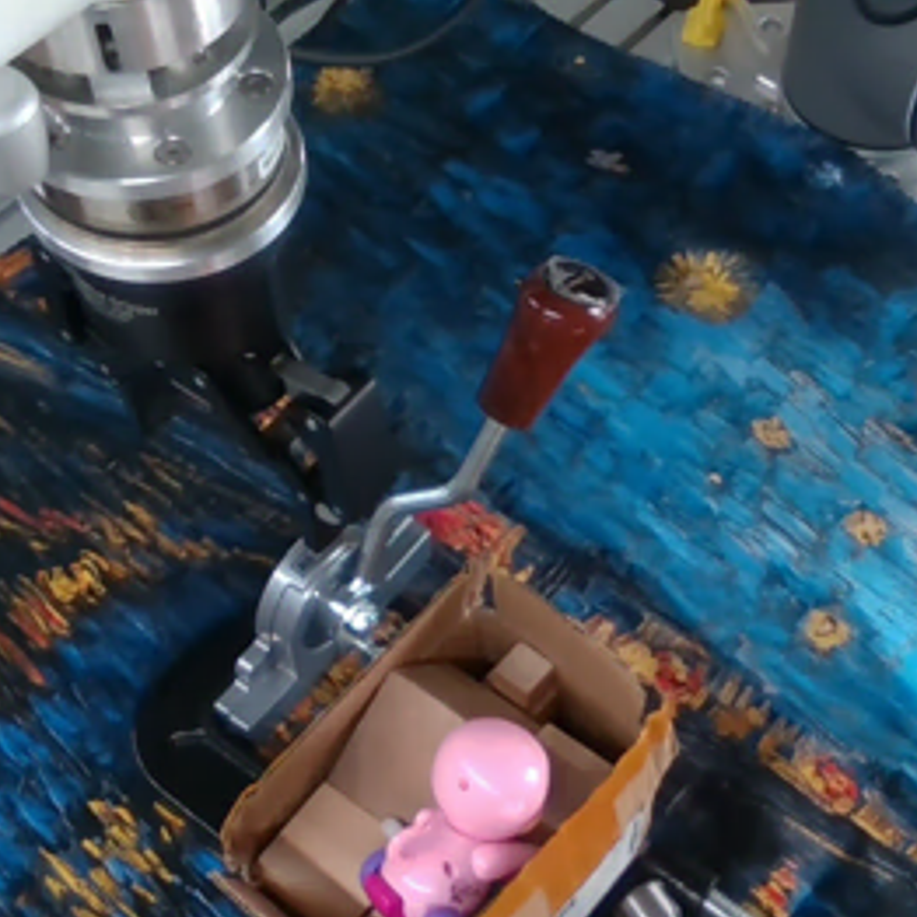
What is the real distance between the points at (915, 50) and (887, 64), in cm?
2.0
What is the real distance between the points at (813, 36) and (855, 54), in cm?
3.4
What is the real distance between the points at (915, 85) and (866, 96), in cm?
4.3
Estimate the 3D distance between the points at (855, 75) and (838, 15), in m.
0.04
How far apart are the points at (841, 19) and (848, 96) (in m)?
0.05
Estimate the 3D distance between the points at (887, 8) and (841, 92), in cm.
6.7
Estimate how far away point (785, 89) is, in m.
1.01
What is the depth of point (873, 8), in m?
0.91
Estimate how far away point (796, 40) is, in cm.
98.0
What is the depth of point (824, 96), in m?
0.98
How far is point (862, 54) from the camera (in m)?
0.93
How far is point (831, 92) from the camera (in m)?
0.97
